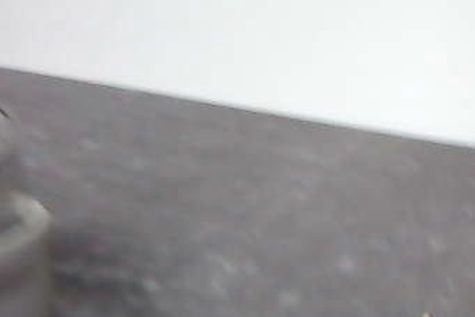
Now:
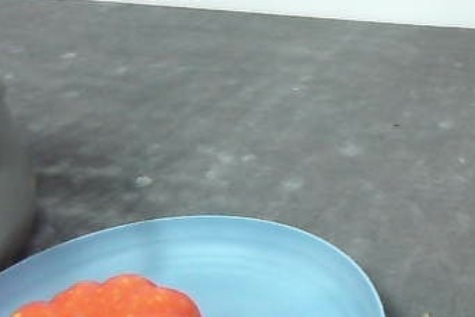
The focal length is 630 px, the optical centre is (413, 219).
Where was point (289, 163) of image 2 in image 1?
[289, 276]
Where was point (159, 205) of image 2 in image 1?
[165, 313]
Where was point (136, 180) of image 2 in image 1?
[145, 284]
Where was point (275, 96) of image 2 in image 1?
[280, 203]
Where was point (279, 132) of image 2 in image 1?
[282, 242]
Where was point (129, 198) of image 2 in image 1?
[137, 303]
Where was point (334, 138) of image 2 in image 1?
[332, 251]
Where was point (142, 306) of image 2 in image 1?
out of view
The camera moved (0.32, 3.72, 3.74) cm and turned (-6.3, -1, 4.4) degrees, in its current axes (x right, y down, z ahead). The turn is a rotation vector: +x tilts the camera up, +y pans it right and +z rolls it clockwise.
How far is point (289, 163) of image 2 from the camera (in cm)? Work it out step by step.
In image 1: (289, 276)
Lens distortion: small
Without the rotation = (289, 276) rotated by (6.3, 1, -4.4) degrees = (303, 215)
Parallax in y = 215 - 163 = 52 px
Pixels from centre = 215 - 219 = -4 px
Depth = (focal length * move down - pixels from centre * move ahead) / parallax = (630 * 3.72 - (-4) * 3.74) / 52 = (2343.6 - (-14.96)) / 52 = 2358.56 / 52 = 45.4 cm
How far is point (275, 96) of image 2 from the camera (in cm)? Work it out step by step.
In image 1: (280, 203)
Lens distortion: small
Without the rotation = (280, 203) rotated by (6.3, 1, -4.4) degrees = (287, 143)
Parallax in y = 143 - 96 = 47 px
Pixels from centre = 143 - 219 = -76 px
Depth = (focal length * move down - pixels from centre * move ahead) / parallax = (630 * 3.72 - (-76) * 3.74) / 47 = (2343.6 - (-284.24)) / 47 = 2627.84 / 47 = 55.9 cm
